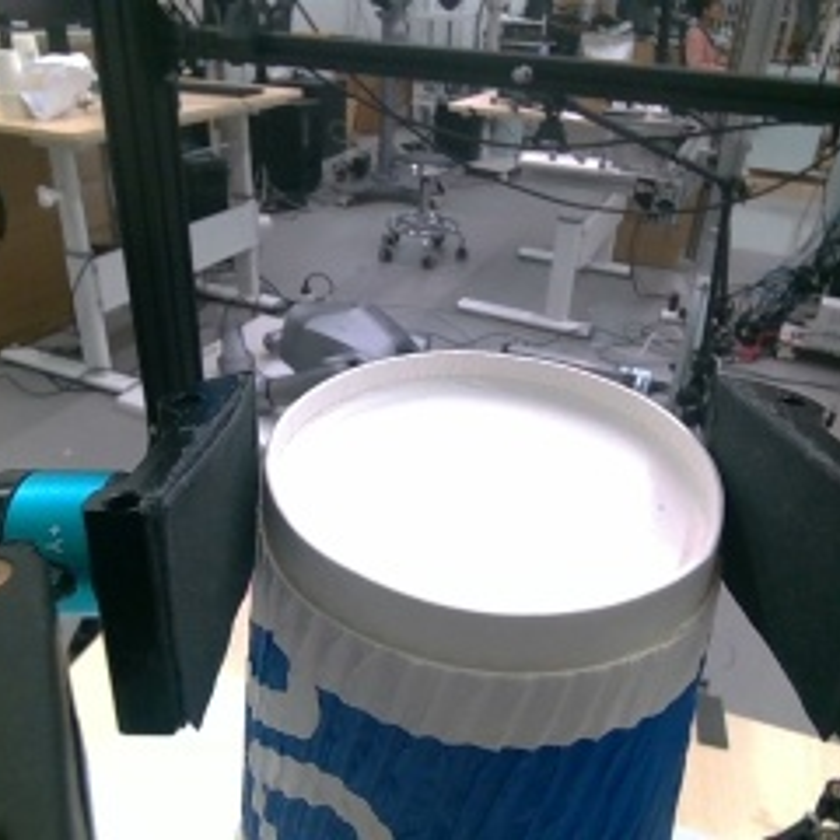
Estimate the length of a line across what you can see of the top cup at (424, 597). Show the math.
Physical size ≈ 5.2 cm
Edge pixels: (253, 589), (711, 612)
Apparent size = √((711 - 253)² + (612 - 589)²) = 459 px
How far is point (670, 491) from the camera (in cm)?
9.6
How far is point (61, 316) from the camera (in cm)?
247.8
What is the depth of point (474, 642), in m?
0.072
